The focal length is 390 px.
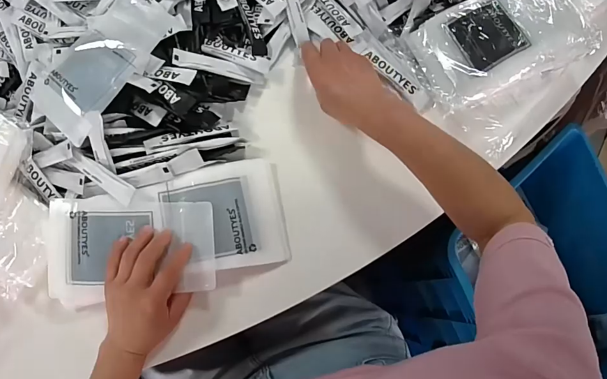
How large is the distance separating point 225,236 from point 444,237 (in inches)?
13.51

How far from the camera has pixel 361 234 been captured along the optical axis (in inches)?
18.15

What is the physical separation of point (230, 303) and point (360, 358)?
19.5 centimetres

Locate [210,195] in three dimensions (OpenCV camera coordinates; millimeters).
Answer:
(-104, 8, 433)

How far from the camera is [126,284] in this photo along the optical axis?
370mm

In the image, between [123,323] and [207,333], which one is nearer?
[123,323]

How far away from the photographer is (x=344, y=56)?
1.439ft

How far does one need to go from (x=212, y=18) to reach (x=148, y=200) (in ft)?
0.84

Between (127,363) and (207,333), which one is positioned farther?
(207,333)

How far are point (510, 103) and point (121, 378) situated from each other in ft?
1.92

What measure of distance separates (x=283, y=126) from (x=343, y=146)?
0.08 metres

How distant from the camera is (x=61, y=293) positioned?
0.39 metres

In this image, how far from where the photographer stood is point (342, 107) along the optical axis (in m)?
0.43

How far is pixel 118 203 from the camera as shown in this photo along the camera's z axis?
408 millimetres

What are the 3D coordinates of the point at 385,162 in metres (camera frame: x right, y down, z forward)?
(0.103, -0.031, 0.485)

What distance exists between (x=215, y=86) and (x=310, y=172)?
0.527ft

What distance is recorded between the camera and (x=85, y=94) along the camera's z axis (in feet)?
1.30

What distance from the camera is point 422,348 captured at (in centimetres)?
84.5

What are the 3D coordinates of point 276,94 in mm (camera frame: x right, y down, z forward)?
(-34, -123, 498)

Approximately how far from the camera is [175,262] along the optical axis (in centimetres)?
39.6
